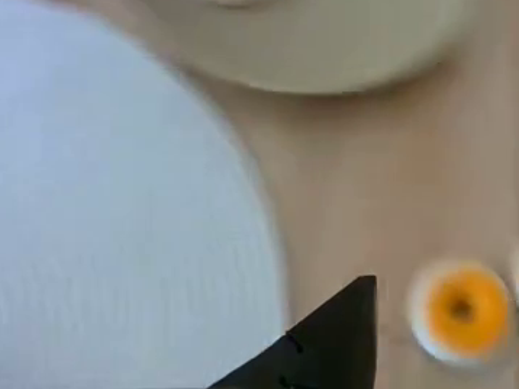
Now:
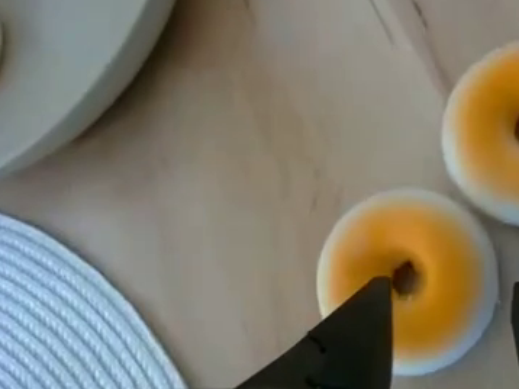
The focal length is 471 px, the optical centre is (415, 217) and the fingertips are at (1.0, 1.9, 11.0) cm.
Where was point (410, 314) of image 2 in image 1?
[458, 329]
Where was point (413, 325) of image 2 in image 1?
[460, 335]
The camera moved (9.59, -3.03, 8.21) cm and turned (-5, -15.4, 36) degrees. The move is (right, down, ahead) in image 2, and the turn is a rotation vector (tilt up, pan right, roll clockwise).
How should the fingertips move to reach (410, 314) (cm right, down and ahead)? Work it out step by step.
Same point in image 1: (458, 329)
Lens distortion: small
With the camera's turn undone = (458, 329) rotated by (5, 15.4, -36) degrees = (633, 206)
Shift in x = 633 − 410 = 223 px
Pixels from centre = 633 − 415 = 218 px
Depth = (focal length × move right − pixels from centre × move ahead) ÷ shift = (471 × 9.59 − 218 × 8.21) ÷ 223 = (4516.89 − 1789.78) ÷ 223 = 2727.11 ÷ 223 = 12.2 cm
Right of the camera = (x − centre x) × depth ÷ focal length = (410 − 415) × 12.2 ÷ 471 = -0.1 cm
Down from the camera = (y − centre y) × depth ÷ focal length = (314 − 217) × 12.2 ÷ 471 = 2.5 cm
From the fingertips = (right, down, depth) − fingertips = (-0.1, 2.5, 12.2) − (1.0, 1.9, 11.0) = (-1.1, 0.6, 1.2) cm
Between the fingers? maybe
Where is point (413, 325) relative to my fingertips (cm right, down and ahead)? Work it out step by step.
Same point in image 1: (460, 335)
Lens distortion: small
With the camera's turn undone = (460, 335) rotated by (5, 15.4, -36) degrees = (639, 210)
Shift in x = 639 − 413 = 226 px
Pixels from centre = 639 − 415 = 224 px
Depth = (focal length × move right − pixels from centre × move ahead) ÷ shift = (471 × 9.59 − 224 × 8.21) ÷ 226 = (4516.89 − 1839.04) ÷ 226 = 2677.85 ÷ 226 = 11.8 cm
Right of the camera = (x − centre x) × depth ÷ focal length = (413 − 415) × 11.8 ÷ 471 = -0.1 cm
Down from the camera = (y − centre y) × depth ÷ focal length = (325 − 217) × 11.8 ÷ 471 = 2.7 cm
From the fingertips = (right, down, depth) − fingertips = (-0.1, 2.7, 11.8) − (1.0, 1.9, 11.0) = (-1.1, 0.8, 0.8) cm
Between the fingers? maybe
